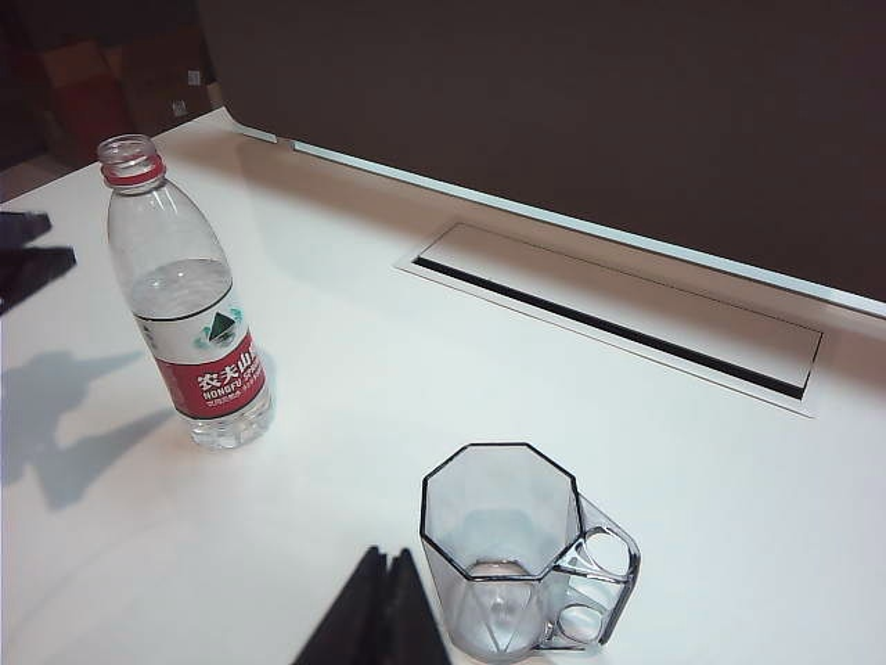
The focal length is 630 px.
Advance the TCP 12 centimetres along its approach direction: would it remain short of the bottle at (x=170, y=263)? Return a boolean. True
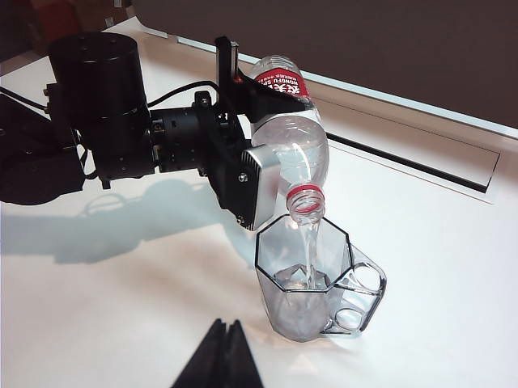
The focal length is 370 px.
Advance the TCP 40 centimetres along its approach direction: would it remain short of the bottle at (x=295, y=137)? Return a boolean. False
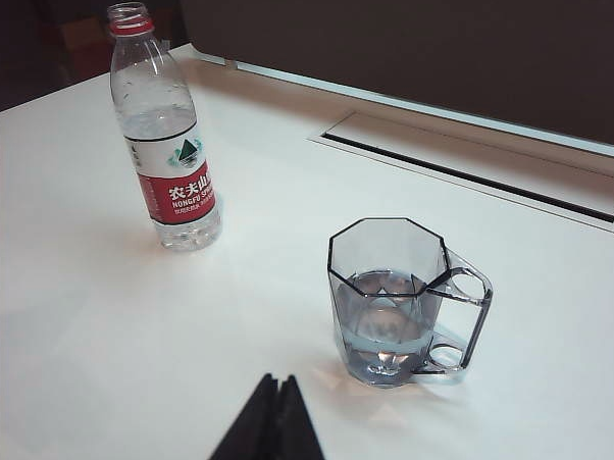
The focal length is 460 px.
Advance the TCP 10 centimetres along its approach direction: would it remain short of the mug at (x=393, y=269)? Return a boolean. True
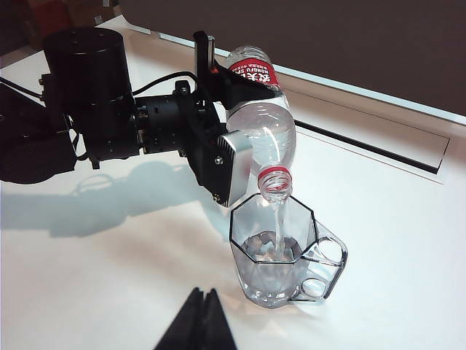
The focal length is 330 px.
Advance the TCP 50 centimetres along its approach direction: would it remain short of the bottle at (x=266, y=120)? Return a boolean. False
